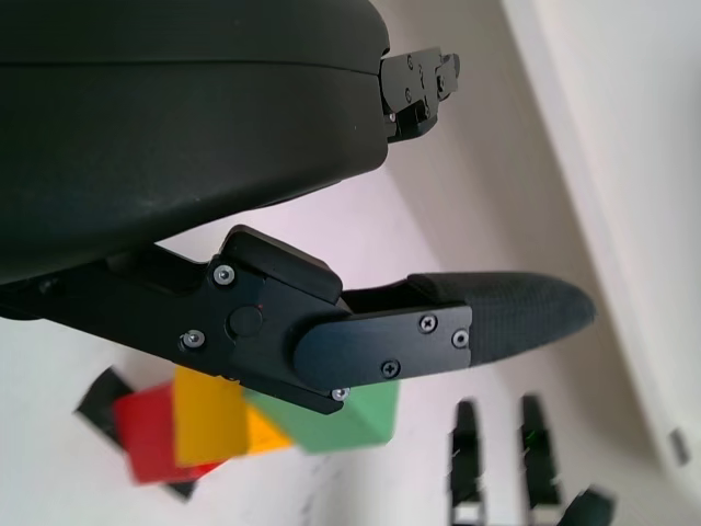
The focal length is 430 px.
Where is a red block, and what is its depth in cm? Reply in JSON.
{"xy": [142, 413], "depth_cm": 20.7}
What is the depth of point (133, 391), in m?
0.228
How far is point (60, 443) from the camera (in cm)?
18.9
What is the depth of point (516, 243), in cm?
64.5
